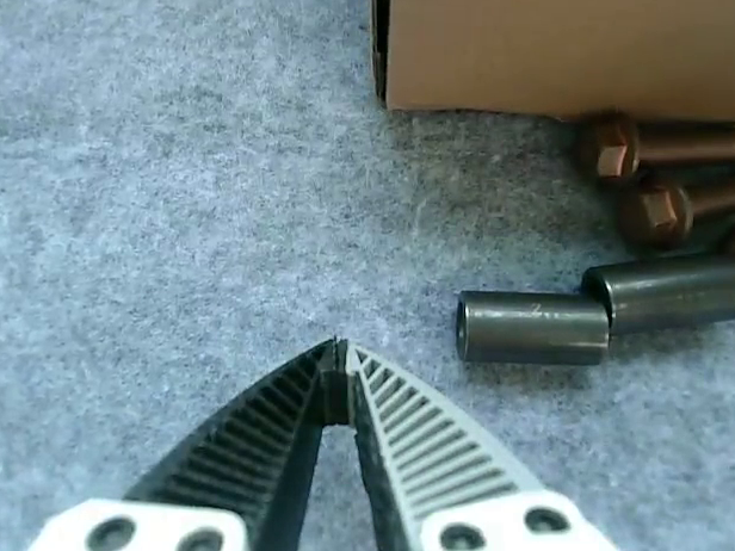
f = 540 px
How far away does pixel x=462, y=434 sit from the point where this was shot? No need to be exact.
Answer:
Around 9 centimetres.
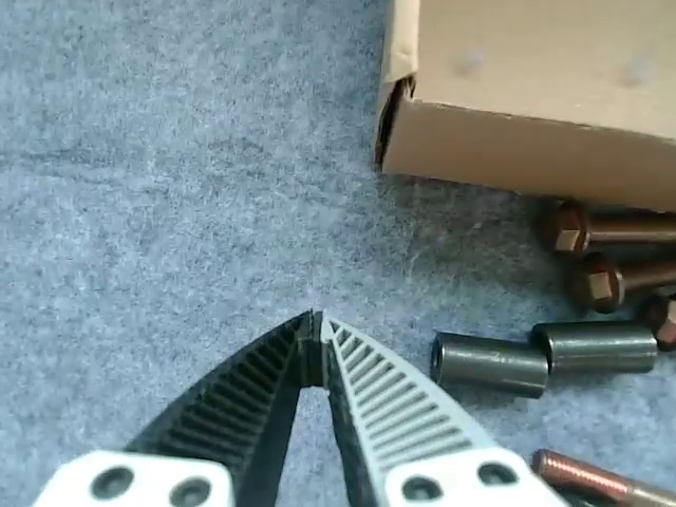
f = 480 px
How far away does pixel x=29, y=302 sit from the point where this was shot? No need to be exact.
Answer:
Around 17 centimetres.
